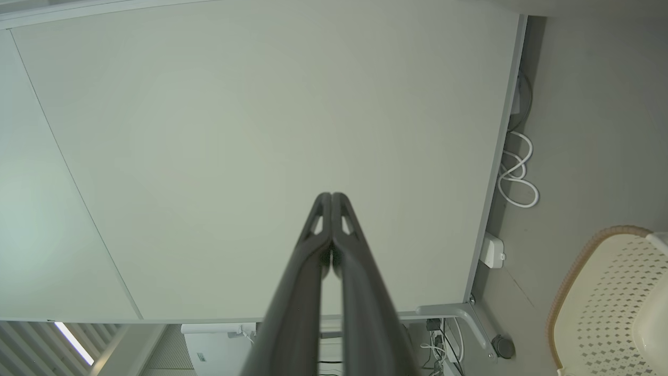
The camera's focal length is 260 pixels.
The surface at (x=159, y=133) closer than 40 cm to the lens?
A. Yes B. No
B. No

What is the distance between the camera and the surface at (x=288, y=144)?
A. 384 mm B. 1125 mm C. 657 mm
C. 657 mm

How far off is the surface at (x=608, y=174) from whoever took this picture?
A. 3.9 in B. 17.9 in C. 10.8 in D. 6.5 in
B. 17.9 in

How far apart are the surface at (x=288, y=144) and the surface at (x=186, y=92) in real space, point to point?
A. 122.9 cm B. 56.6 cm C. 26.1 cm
C. 26.1 cm

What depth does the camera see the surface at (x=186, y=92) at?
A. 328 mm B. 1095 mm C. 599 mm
C. 599 mm

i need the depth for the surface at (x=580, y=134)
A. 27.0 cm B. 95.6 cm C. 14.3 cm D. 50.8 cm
D. 50.8 cm

